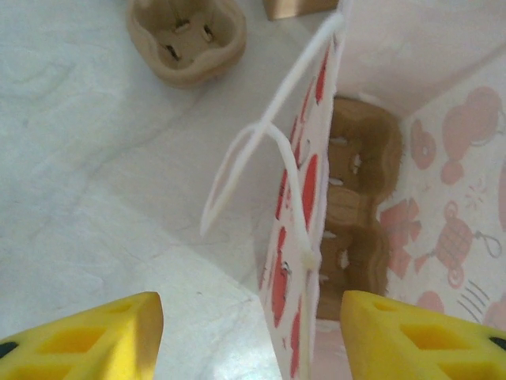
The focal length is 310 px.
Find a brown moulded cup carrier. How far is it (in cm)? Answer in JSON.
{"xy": [190, 41], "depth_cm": 34.1}
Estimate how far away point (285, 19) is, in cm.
36.7
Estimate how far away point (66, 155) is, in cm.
34.2
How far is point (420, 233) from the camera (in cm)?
26.7
